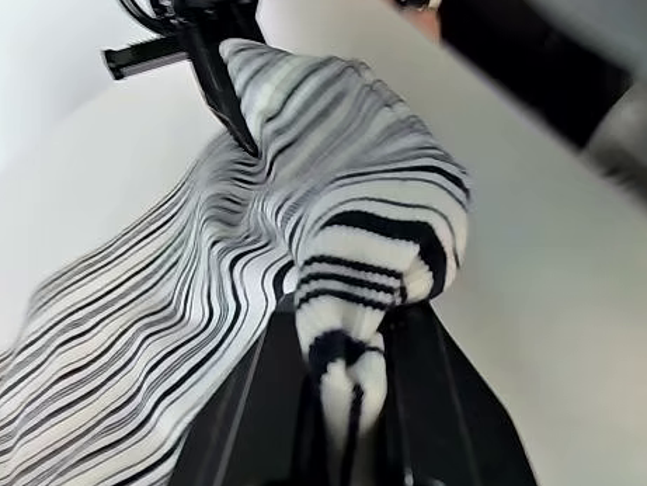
What's nearer the camera in this picture, pixel (442, 374) or pixel (423, 162)?
=> pixel (442, 374)
Tell me how far into the scene pixel (291, 371) sits, measured from the camera. [cm]
=> 6.1
How far do you reckon pixel (341, 127) is from pixel (442, 374) (cm)?
=> 7.8
Depth-wise, which is further back, pixel (341, 127) or pixel (343, 202)?
=> pixel (341, 127)
What's the distance from my viewpoint to pixel (315, 271) (cm)?
=> 6.7
i need the depth for pixel (381, 354)
[cm]
=> 6.1
Pixel (381, 354) is how far from pixel (343, 202) (cm)?
=> 2.7
